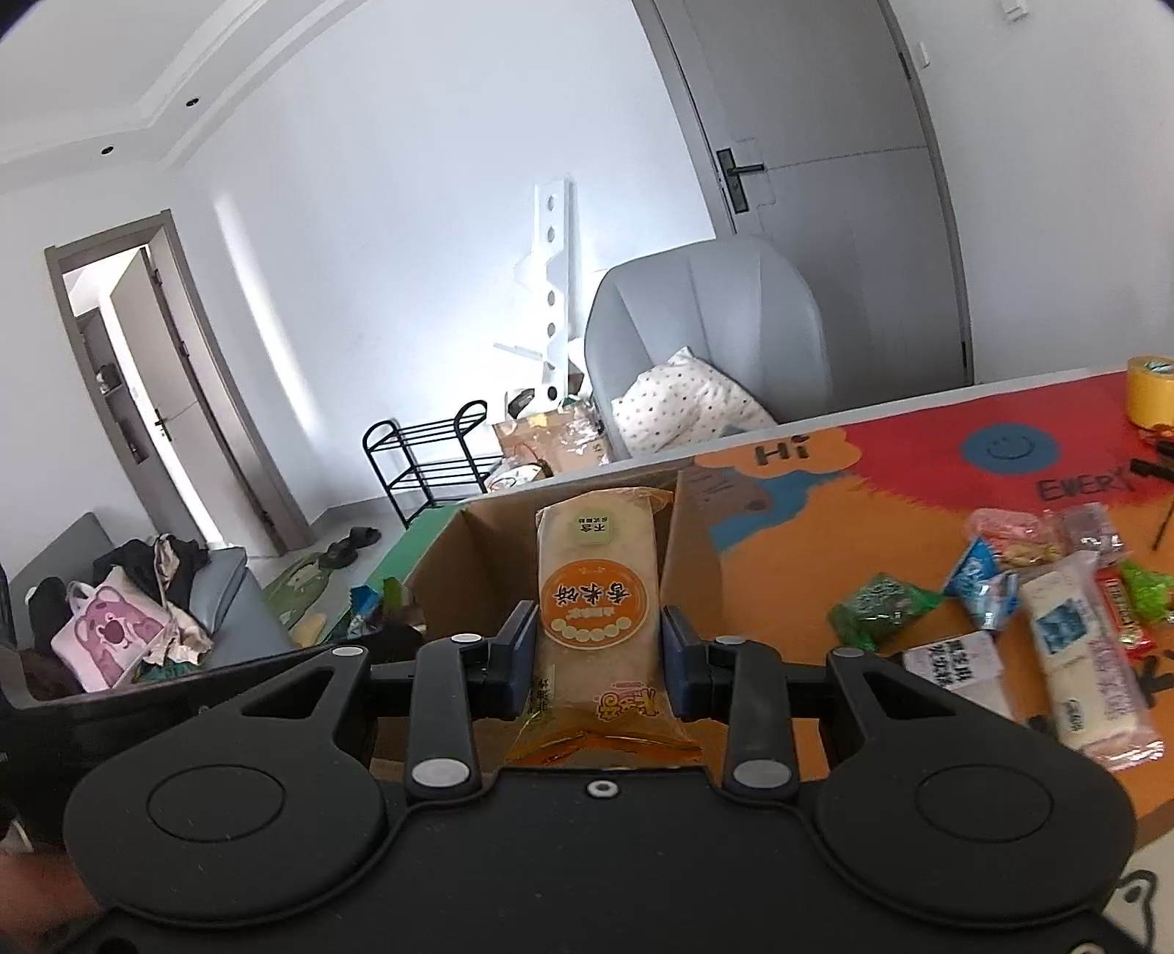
The orange label at [593, 604] is roughly 3 centimeters across.
Between the box at [478, 568] and the orange label at [593, 604], the one closer to the camera is the orange label.
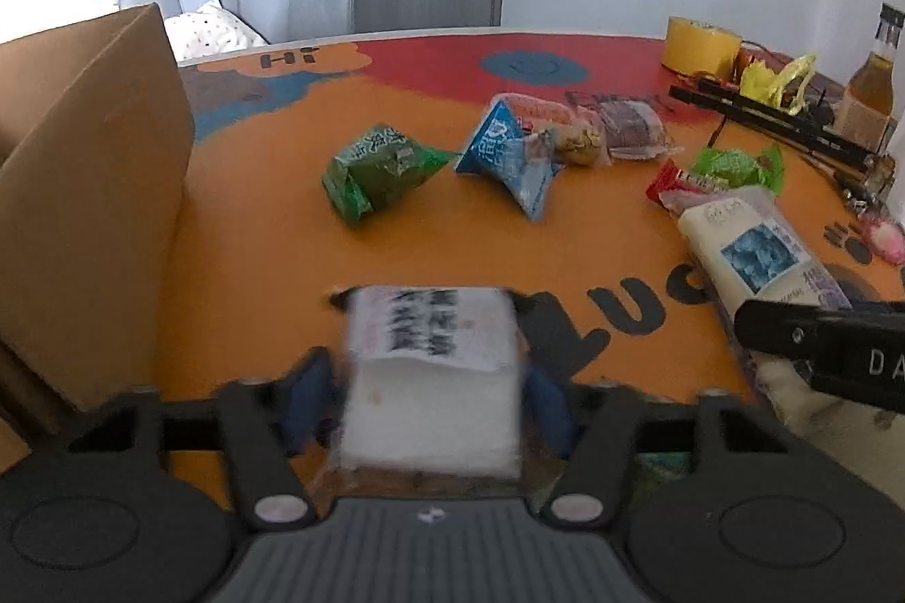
The white cake pack at [433, 400] is roughly 5 centimeters across.
Between the paper roll at [697, 47] and the white cake pack at [433, 400], the one closer to the camera is the white cake pack.
